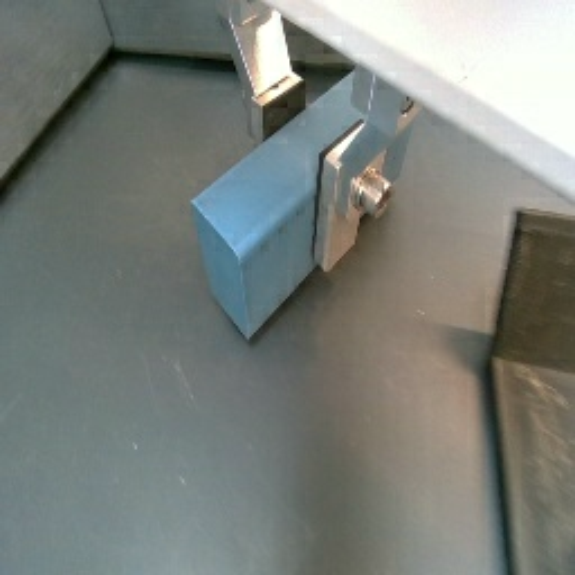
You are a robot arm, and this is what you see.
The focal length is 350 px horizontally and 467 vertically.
what is distance of the block seen at (252,236) to the camera
Roughly is fine. ~121 mm
I'd like to know how much farther the point at (104,122) is than the point at (405,535) from where the camera is. Roughly is fine. ~119 mm
the point at (347,340) further than 300 mm from cam
(yes/no) No
Please report the distance between the lens and the point at (189,517). Roughly is fine. ~114 mm
distance from camera to the point at (93,495)? Roughly is fine. ~119 mm
